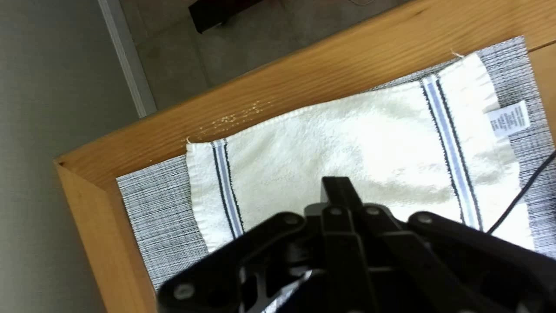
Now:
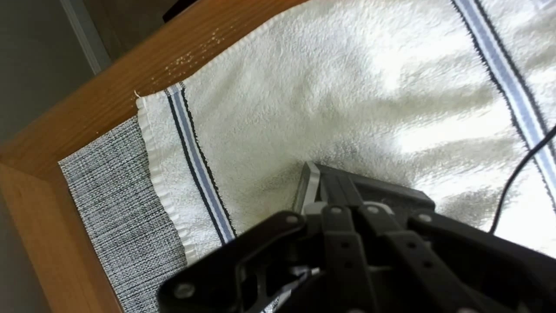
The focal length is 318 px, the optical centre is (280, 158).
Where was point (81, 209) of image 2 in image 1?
[131, 217]
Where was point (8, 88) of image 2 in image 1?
[43, 68]
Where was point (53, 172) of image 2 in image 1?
[110, 184]
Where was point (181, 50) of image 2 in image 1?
[227, 111]
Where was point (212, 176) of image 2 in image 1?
[240, 212]
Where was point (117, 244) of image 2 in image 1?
[158, 248]
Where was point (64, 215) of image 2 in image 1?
[116, 218]
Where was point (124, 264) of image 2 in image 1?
[162, 263]
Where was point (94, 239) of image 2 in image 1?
[139, 241]
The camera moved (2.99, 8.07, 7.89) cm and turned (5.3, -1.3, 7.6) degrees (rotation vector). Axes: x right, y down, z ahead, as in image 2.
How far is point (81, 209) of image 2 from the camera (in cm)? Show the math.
Match in image 1: (131, 217)
Lens distortion: small
With the camera's turn undone = (131, 217) rotated by (-5.3, 1.3, -7.6) degrees = (147, 266)
Disparity in x = 147 - 81 = 66 px
Pixels from centre = 147 - 280 = -133 px
Depth = (focal length * move right - pixels from centre * move ahead) / disparity = (318 * 2.99 - (-133) * 7.89) / 66 = (950.82 - (-1049.37)) / 66 = 2000.19 / 66 = 30.3 cm
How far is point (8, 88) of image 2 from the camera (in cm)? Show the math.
Match in image 1: (43, 68)
Lens distortion: small
With the camera's turn undone = (43, 68) rotated by (-5.3, 1.3, -7.6) degrees = (50, 130)
Disparity in x = 50 - 8 = 42 px
Pixels from centre = 50 - 280 = -230 px
Depth = (focal length * move right - pixels from centre * move ahead) / disparity = (318 * 2.99 - (-230) * 7.89) / 42 = (950.82 - (-1814.7)) / 42 = 2765.52 / 42 = 65.8 cm
